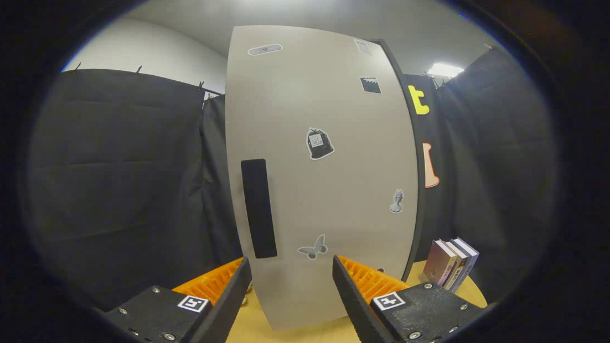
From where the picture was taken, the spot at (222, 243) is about thirty-nine inches away.
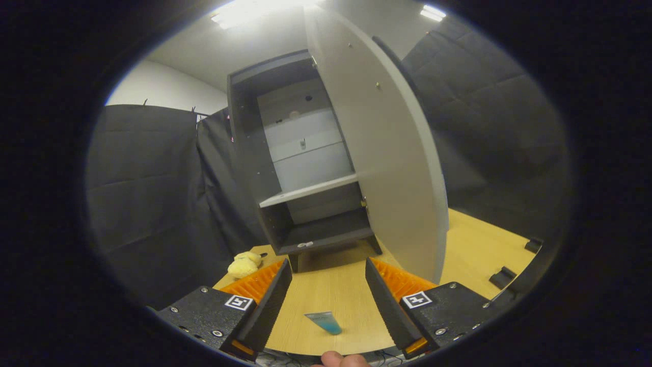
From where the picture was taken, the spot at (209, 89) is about fifty-six inches away.
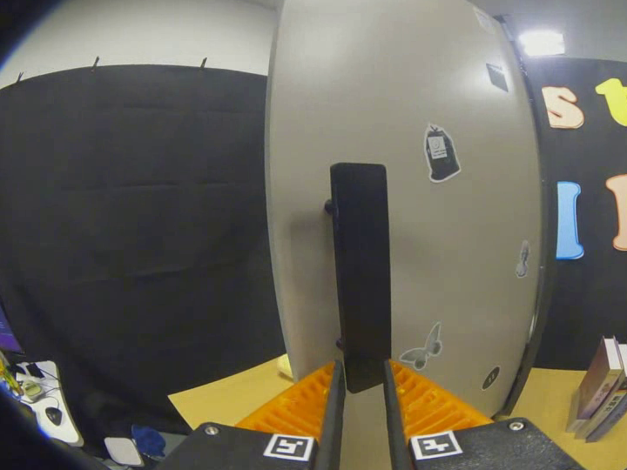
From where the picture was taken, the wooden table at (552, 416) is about thirteen inches away.
